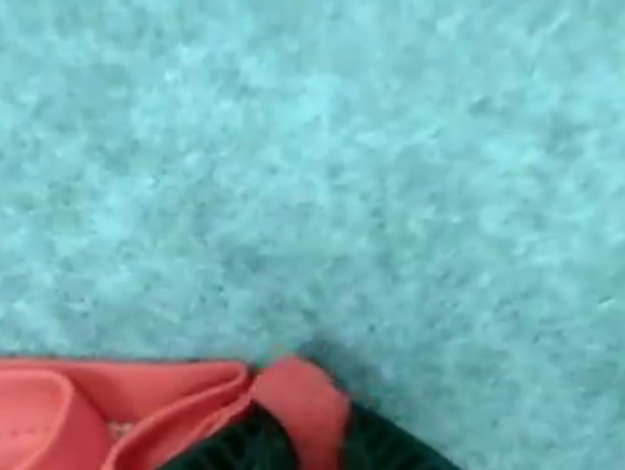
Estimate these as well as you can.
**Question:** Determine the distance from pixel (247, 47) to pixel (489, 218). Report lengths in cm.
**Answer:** 4.0 cm.

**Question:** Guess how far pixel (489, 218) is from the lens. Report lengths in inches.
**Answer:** 4.3 in.

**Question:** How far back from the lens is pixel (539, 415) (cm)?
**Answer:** 12.0 cm.

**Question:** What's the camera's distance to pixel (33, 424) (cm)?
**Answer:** 11.6 cm.

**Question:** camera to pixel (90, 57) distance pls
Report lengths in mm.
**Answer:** 102 mm.

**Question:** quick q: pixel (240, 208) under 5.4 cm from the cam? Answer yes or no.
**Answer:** No.

